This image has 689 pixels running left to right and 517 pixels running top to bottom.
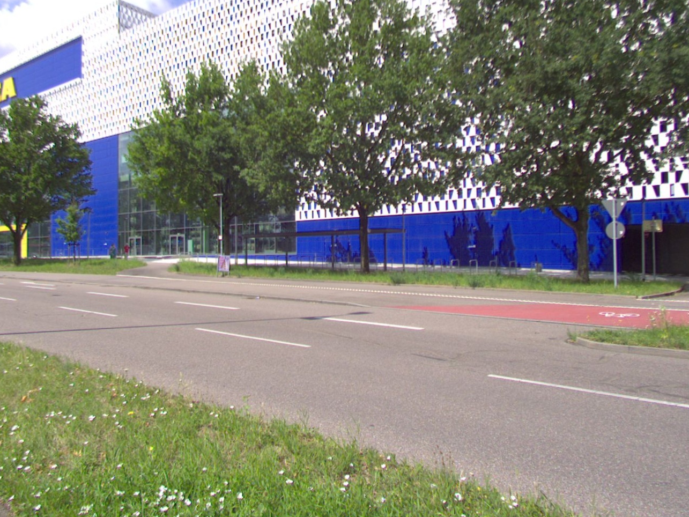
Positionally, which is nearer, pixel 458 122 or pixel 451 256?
pixel 458 122

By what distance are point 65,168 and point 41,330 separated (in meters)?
43.7

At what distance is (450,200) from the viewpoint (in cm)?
4095

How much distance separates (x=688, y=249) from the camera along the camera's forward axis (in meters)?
40.2

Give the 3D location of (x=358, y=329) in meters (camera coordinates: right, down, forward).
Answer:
(0.29, 1.44, 11.33)

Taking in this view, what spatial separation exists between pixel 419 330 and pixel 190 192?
24621 millimetres

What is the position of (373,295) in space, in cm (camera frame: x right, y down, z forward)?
(103, 129, 1971)

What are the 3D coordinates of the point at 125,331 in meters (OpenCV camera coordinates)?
(-4.18, 1.35, 10.01)

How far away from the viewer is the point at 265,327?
438 inches

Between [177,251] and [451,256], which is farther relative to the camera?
[177,251]

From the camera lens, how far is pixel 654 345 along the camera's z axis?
9013 mm

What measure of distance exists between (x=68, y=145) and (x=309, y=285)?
110ft

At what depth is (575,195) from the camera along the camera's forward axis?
2452 cm

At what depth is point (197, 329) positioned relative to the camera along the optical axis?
1057 cm

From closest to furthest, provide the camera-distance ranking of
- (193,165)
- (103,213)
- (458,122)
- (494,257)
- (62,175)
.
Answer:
(458,122), (193,165), (494,257), (62,175), (103,213)

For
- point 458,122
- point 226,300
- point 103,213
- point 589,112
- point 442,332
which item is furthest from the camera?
point 103,213

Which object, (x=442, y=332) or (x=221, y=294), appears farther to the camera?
(x=221, y=294)

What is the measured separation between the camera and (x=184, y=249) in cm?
5843

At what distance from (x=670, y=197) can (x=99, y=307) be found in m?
32.5

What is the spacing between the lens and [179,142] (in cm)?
3082

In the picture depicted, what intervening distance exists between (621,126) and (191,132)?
2611cm

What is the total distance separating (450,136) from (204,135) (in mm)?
16732

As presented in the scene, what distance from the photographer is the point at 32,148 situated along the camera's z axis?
4688 cm
